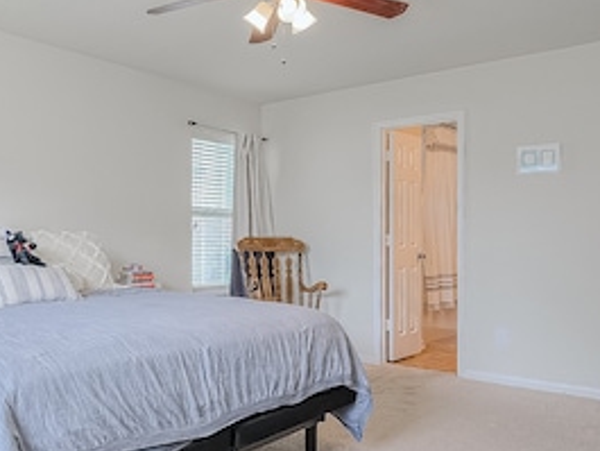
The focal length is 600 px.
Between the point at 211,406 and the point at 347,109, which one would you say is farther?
the point at 347,109

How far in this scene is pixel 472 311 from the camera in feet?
17.4

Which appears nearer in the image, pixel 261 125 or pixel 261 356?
pixel 261 356

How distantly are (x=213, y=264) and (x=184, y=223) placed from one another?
22.6 inches

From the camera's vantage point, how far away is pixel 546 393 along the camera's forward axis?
4952 mm

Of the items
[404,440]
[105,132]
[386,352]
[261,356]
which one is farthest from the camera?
[386,352]

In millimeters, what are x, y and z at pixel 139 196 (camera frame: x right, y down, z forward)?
(-1333, -241, 4781)

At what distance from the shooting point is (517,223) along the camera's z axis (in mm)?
5150

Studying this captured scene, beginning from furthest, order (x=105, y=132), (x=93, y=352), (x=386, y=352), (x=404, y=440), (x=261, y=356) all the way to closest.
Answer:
1. (x=386, y=352)
2. (x=105, y=132)
3. (x=404, y=440)
4. (x=261, y=356)
5. (x=93, y=352)

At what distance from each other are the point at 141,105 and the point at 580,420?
374 centimetres

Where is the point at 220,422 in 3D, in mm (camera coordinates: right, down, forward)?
(-319, 762, 2306)

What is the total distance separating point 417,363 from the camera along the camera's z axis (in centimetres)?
578

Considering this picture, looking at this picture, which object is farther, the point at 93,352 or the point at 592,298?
the point at 592,298

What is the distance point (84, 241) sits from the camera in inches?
154

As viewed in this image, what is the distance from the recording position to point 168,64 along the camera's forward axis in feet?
15.4

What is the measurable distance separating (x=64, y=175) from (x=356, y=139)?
2.76 meters

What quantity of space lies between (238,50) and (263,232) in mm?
2166

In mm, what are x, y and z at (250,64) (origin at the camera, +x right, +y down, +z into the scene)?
(-433, -1260, 4810)

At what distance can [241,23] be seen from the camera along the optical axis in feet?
12.7

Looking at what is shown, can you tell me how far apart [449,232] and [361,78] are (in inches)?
144

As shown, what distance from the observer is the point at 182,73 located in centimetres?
498

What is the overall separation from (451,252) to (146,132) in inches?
208

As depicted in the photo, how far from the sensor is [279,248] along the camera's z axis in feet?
18.7
